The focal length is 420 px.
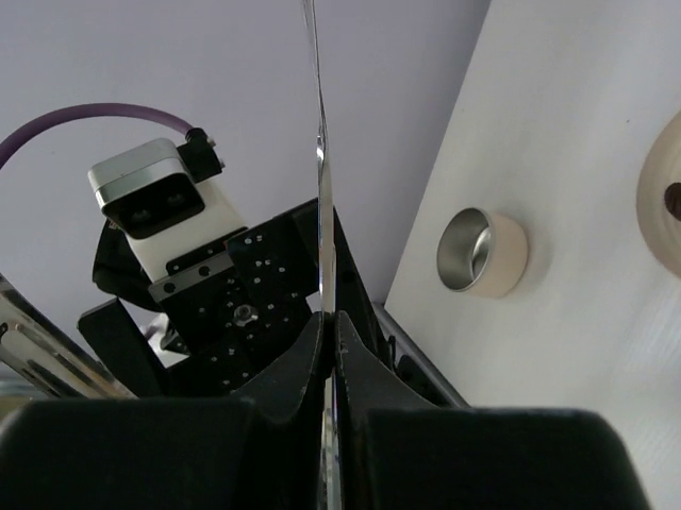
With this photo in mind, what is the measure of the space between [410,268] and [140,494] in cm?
78.2

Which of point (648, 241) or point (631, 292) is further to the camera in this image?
point (631, 292)

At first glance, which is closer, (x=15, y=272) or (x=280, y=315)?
(x=280, y=315)

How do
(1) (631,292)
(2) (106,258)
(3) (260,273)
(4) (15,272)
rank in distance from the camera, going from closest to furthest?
1. (3) (260,273)
2. (2) (106,258)
3. (1) (631,292)
4. (4) (15,272)

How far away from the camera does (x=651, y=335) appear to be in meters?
0.369

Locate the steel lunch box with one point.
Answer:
(481, 252)

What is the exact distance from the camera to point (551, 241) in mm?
496

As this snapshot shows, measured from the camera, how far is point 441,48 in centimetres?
79.7

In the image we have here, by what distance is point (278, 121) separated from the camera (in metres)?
0.760

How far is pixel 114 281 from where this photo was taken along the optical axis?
10.81 inches

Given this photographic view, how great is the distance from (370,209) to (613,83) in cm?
48.3

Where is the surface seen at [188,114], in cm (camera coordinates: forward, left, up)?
(71.5, 26.1, 25.0)

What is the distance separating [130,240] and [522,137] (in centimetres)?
53.7

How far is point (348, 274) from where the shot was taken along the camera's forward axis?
217 mm

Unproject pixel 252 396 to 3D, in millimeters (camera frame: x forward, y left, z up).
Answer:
(75, 16, -25)

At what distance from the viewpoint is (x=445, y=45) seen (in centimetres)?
79.8

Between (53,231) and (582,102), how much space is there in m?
0.821

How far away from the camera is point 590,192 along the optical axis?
0.460 meters
